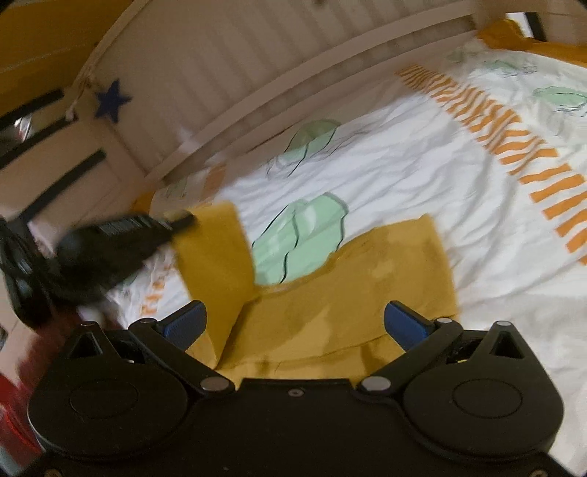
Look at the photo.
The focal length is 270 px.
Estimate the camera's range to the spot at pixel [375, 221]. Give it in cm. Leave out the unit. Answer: 38.4
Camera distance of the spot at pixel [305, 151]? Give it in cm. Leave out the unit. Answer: 79.1
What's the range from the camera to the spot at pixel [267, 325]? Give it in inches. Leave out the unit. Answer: 14.0
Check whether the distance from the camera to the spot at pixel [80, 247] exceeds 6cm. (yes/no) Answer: yes
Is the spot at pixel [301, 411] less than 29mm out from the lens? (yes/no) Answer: no
